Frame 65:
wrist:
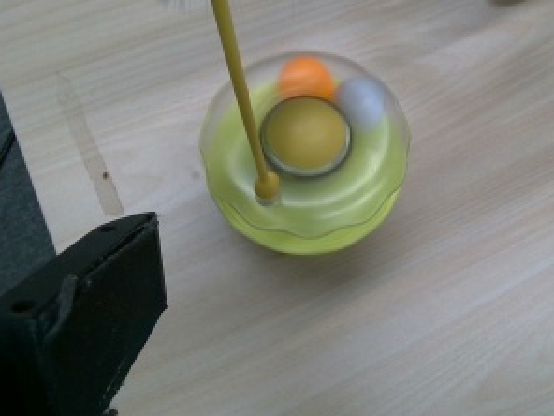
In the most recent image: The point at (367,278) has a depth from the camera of 20.4 centimetres.
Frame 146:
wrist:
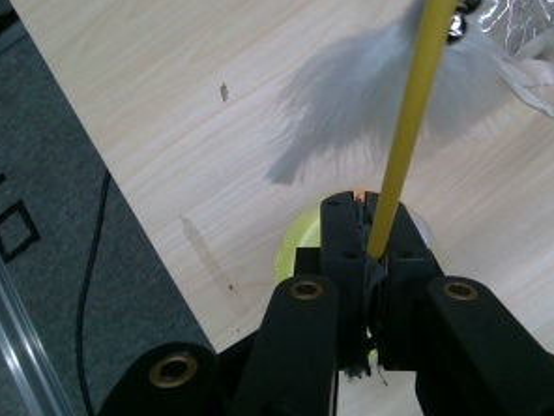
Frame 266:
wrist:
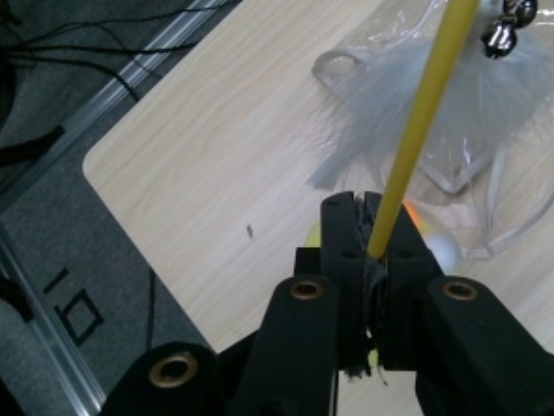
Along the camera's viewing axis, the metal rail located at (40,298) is 128.1 centimetres out.
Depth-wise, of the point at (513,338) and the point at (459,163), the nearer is the point at (513,338).
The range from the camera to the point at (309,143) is 44.2 centimetres.
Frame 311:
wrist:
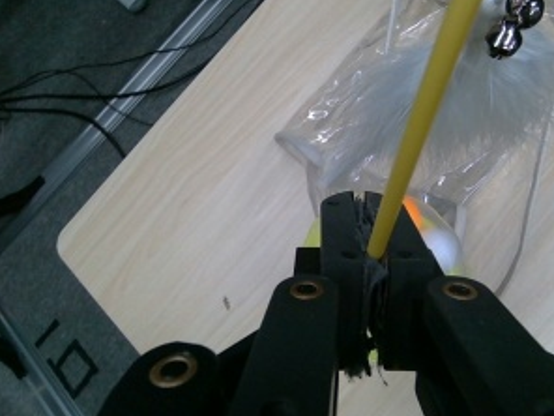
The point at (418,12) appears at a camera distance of 43.7 centimetres.
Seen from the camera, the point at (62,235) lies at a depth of 53.2 centimetres.
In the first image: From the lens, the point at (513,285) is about 19.9 centimetres away.
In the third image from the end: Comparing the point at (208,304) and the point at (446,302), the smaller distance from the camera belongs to the point at (446,302).
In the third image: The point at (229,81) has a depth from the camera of 48.3 centimetres.
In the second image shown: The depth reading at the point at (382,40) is 30.7 centimetres.
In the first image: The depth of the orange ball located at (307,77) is 16.9 centimetres.
